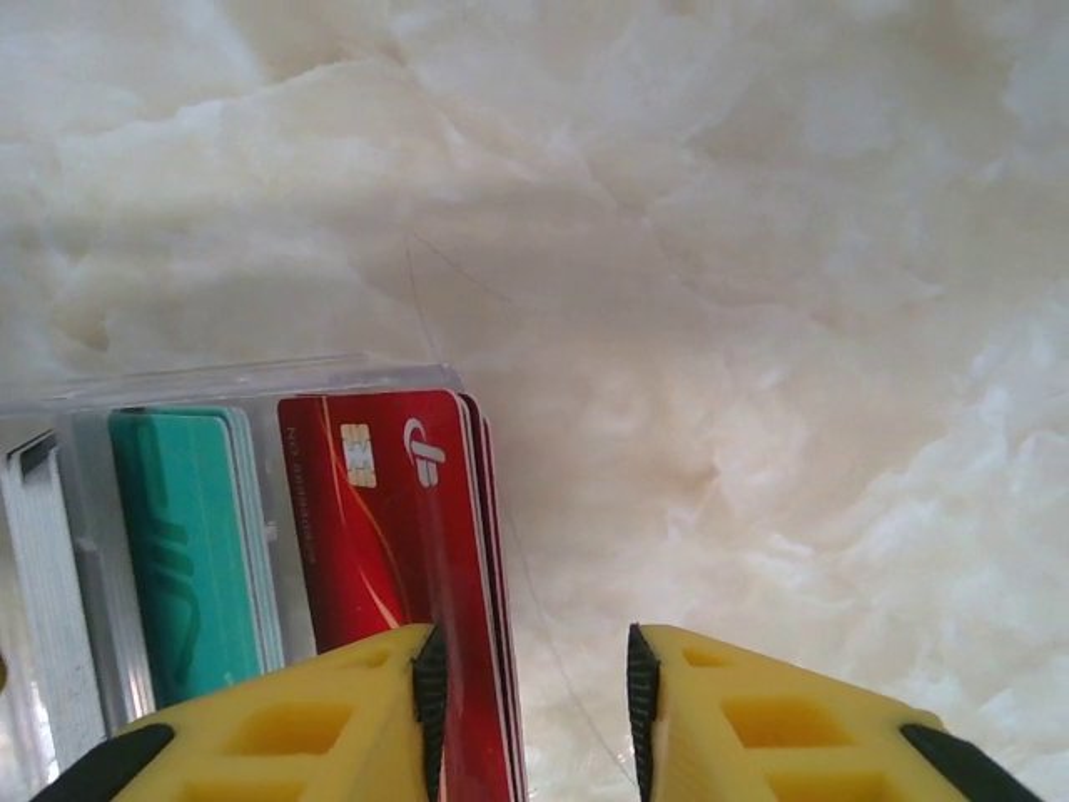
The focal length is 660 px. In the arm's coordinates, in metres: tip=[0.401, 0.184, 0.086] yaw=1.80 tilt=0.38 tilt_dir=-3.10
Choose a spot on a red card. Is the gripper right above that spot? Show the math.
Red card: at (376, 552)
Spot straight below the gripper: (514, 522)
Error right in the picture ≈ -0.025 m
Error up in the picture ≈ 0.012 m, after correcting for the viewing angle (in raw pixels, the point is below the landing spot)
Picture right, in the arm's axes = (cos(yaw), sin(yaw)) = (cos(1.80), sin(1.80)) = (-0.227, 0.974)
Picture up, in the arm's axes = (-sin(yaw), cos(yaw)) = (-0.974, -0.227)
Move = error right × picture right + error up × picture up = -0.025 × (-0.227, 0.974) + 0.012 × (-0.974, -0.227) = (-0.006, -0.027) m
New position = tip + move = (0.401, 0.184) + (-0.006, -0.027) = (0.395, 0.157) m
Length of the move = √((-0.006)² + (-0.027)²) = 0.028 m
Lined up (within 0.02 m)? 0.028 ≥ 0.02, so no
